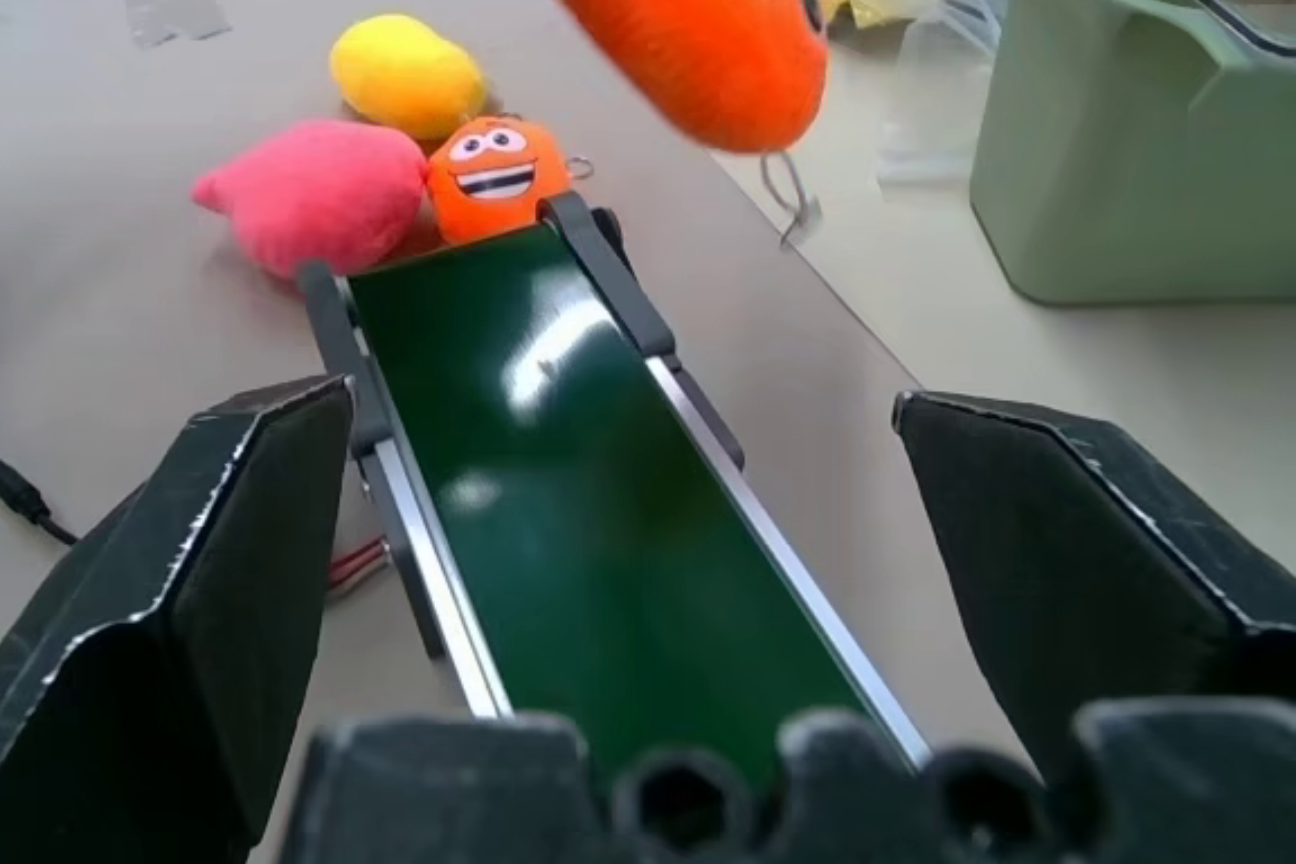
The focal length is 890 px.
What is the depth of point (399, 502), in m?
0.261
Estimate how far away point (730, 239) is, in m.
0.434
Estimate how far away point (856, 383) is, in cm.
36.7
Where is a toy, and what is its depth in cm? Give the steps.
Location: (329, 190)
Opposite edges: (241, 246), (418, 147)
Span in the image = √((418 − 241)² + (246 − 147)²) = 203 px
Physical span ≈ 9.4 cm
Depth = focal length × physical span ÷ span in the image = 890 × 9.4 ÷ 203 = 41.2 cm
